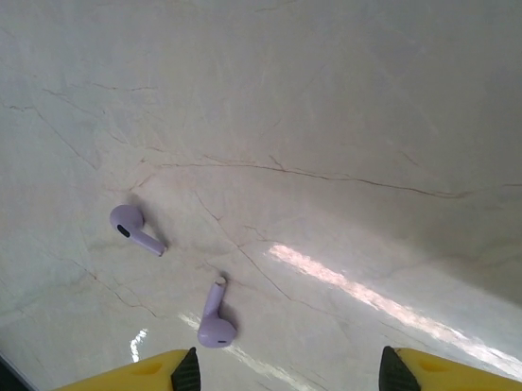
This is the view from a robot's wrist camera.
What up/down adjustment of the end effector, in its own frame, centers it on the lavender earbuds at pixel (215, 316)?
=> down by 37 mm
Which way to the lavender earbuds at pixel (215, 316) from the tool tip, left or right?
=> left
